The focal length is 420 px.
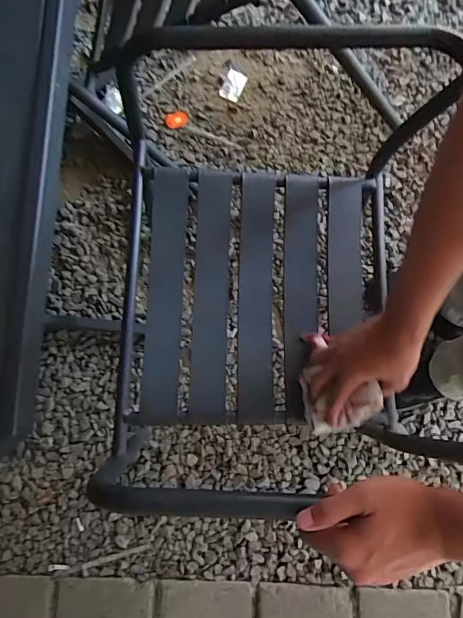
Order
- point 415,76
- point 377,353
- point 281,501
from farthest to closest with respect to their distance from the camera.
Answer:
point 415,76 → point 377,353 → point 281,501

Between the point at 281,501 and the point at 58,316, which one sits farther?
the point at 58,316

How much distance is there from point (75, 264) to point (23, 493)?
0.56 m

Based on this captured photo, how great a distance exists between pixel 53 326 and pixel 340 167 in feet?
2.81

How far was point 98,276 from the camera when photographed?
1.10 m

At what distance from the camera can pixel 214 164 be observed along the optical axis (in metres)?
1.16

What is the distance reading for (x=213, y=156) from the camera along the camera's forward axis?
1162 mm

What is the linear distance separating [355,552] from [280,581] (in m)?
0.73

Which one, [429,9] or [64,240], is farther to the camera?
[429,9]

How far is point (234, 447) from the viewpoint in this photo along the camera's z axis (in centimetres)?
102.4

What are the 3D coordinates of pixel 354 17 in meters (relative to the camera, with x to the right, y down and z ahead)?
(0.361, -0.856, 1.246)

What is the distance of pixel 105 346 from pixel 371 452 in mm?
701

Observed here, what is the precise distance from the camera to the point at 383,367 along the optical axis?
0.52m

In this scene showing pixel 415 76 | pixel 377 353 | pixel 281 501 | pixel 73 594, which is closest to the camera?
pixel 281 501

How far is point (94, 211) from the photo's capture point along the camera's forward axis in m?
1.14

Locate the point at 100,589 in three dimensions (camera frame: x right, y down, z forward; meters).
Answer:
(-0.295, 0.632, 0.955)

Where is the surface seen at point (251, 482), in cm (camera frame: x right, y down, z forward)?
(4.6, 41.1, 100.1)

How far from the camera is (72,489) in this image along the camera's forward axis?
999 mm

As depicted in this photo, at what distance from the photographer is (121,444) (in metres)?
0.60

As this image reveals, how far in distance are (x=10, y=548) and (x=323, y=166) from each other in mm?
1223

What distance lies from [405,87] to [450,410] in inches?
35.00

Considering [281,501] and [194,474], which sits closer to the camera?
[281,501]

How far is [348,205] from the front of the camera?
0.69m
